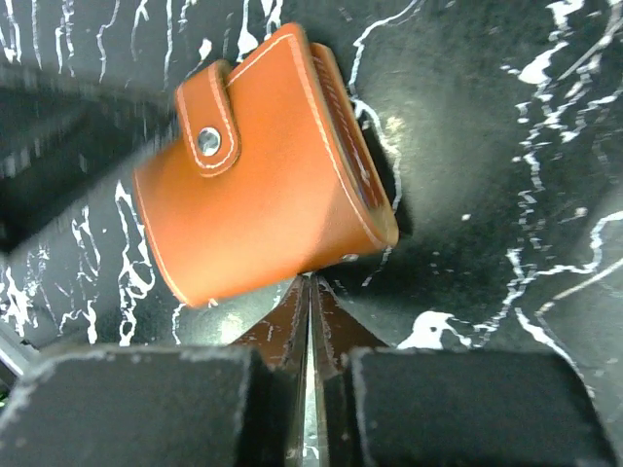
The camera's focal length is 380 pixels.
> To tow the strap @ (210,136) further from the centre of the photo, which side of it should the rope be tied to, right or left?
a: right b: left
b: left
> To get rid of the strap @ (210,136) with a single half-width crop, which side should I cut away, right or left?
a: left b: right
a: left
